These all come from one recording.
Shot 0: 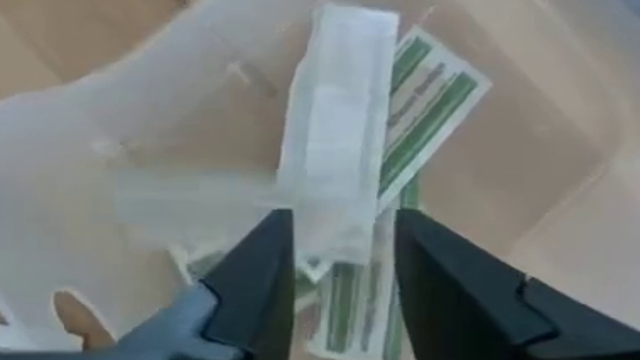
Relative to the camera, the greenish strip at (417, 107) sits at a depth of 18.8 centimeters.
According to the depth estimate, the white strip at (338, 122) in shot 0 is 18.8 centimeters from the camera.
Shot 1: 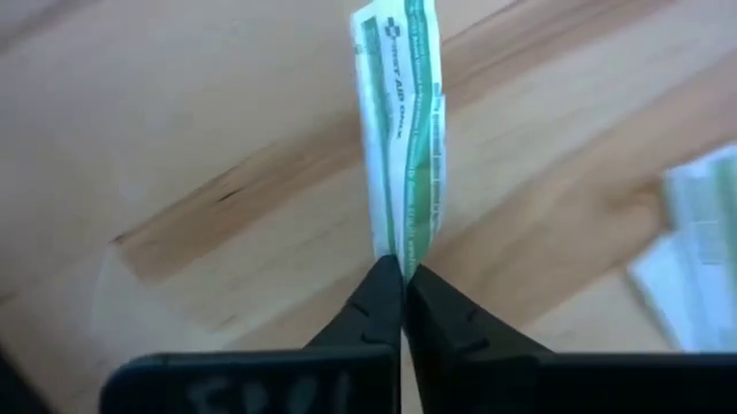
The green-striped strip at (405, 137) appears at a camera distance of 9.5 centimeters.
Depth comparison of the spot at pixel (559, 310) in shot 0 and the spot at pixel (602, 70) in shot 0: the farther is the spot at pixel (602, 70) in shot 0.
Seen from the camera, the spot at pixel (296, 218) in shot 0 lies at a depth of 18.7 centimeters.
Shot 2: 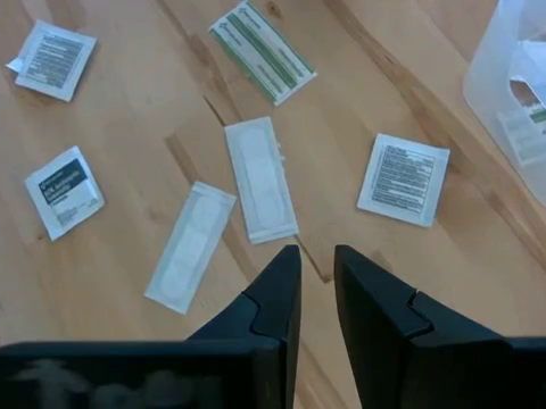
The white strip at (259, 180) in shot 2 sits 26.6 centimeters from the camera.
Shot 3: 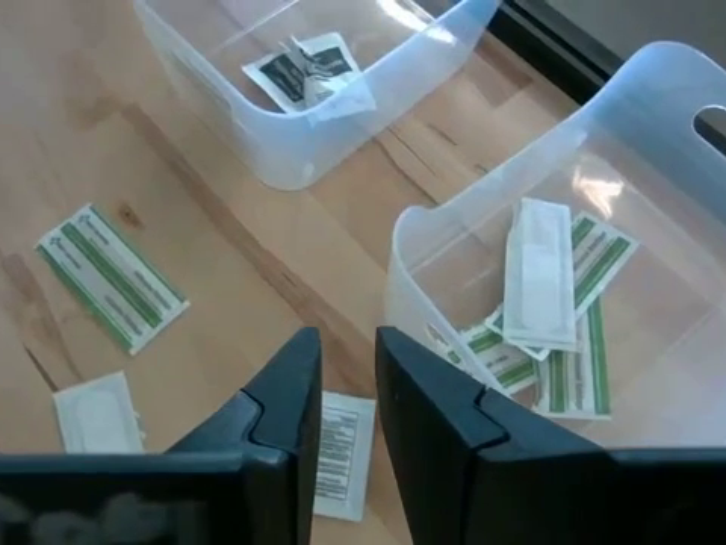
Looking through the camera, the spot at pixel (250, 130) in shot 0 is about 19.9 centimeters away.
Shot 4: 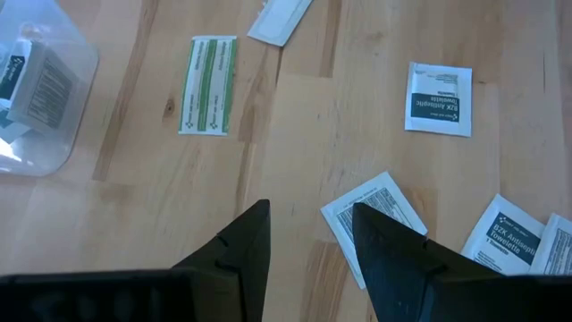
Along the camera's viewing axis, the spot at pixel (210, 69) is 24.1 centimeters out.
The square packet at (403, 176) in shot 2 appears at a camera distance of 25.1 centimeters.
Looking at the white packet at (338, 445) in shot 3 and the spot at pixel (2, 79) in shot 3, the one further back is the spot at pixel (2, 79) in shot 3.
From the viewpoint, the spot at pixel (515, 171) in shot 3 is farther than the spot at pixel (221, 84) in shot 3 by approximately 5.4 centimeters.
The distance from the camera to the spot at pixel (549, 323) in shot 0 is 6.6 centimeters.
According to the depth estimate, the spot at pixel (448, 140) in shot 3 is 31.9 centimeters from the camera.
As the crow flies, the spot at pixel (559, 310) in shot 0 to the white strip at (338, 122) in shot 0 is 12.6 centimeters.
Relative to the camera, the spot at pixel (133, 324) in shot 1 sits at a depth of 11.0 centimeters.
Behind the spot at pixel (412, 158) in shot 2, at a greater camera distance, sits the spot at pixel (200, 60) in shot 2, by 3.8 centimeters.
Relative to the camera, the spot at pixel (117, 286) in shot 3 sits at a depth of 25.5 centimeters.
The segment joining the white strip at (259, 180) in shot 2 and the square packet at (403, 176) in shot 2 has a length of 10.0 centimeters.
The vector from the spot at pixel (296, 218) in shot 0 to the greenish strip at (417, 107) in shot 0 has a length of 5.6 centimeters.
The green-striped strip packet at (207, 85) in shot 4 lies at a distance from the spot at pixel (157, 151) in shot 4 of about 6.7 centimeters.
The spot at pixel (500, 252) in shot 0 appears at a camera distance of 20.6 centimeters.
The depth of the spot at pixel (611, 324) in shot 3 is 28.4 centimeters.
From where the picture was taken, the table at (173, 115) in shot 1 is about 10.1 centimeters away.
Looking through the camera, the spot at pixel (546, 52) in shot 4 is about 23.0 centimeters away.
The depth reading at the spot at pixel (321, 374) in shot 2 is 23.9 centimeters.
